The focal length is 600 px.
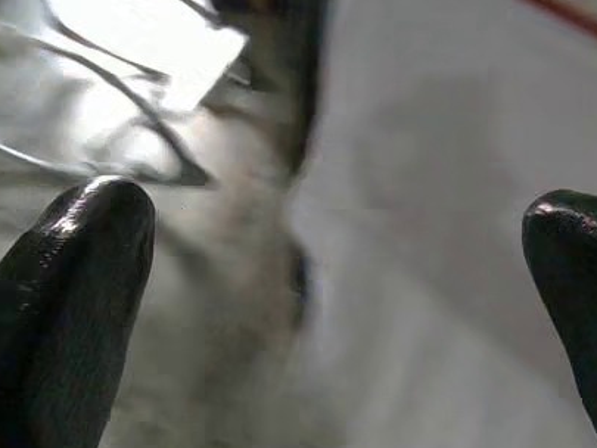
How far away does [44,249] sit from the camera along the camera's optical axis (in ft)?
0.247

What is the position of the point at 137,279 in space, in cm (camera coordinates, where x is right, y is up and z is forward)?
(-2.6, -0.9, 9.7)

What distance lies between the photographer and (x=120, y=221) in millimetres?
89

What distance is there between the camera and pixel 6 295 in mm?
68

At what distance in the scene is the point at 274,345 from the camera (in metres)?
0.981

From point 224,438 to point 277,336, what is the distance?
180 mm

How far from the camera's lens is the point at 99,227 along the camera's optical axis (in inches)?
3.29

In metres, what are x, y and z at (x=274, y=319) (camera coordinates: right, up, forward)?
(-0.039, -0.157, 1.013)

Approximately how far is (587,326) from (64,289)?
0.070 metres

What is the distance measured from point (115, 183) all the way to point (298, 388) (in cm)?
88.2

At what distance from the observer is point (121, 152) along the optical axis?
4.088 feet

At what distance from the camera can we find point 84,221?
8.3cm

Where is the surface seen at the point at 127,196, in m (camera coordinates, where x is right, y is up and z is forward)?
(-0.027, 0.004, 0.096)

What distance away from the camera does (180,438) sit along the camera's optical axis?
2.898ft

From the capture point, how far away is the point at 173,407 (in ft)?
2.977

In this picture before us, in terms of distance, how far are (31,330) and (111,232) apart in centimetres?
2.4

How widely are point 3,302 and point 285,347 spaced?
36.83 inches
